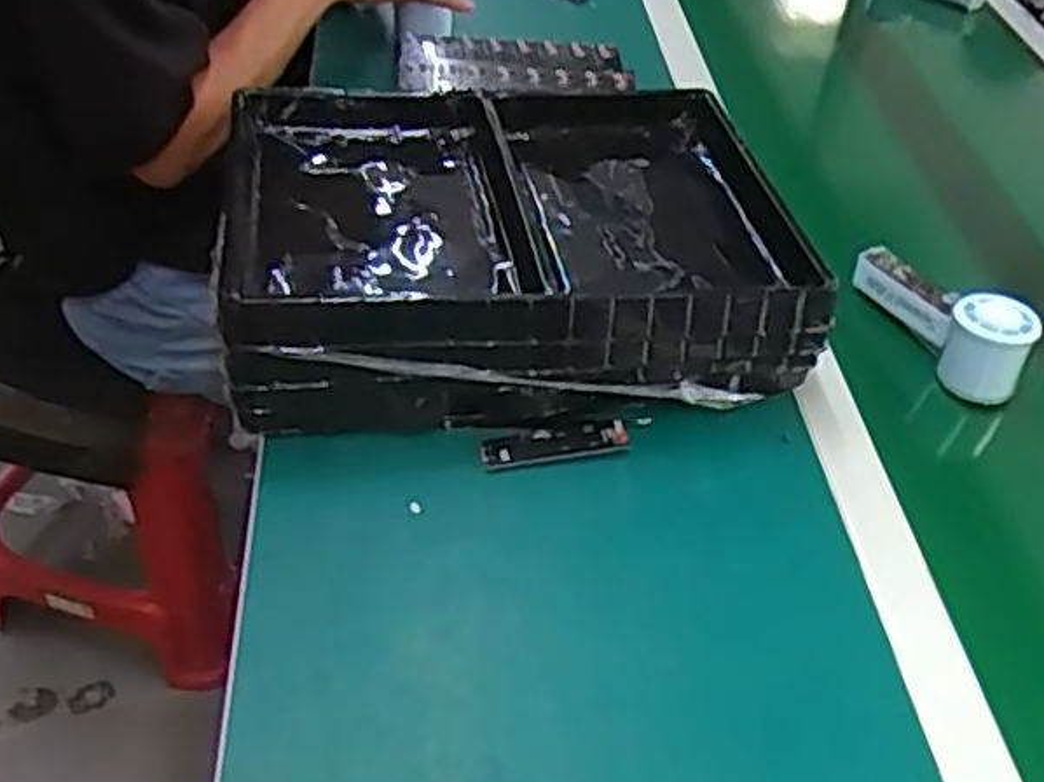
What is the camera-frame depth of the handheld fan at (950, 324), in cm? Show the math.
Edges: (853, 268), (1038, 341)
True size across the line of sight ~ 14.3 cm
Size in the image = sqrt((1038 - 853)**2 + (341 - 268)**2) = 199 px
Focal length ~ 1070 px
Distance = focal length * true size / size in the image = 1070 * 14.3 / 199 = 76.9 cm
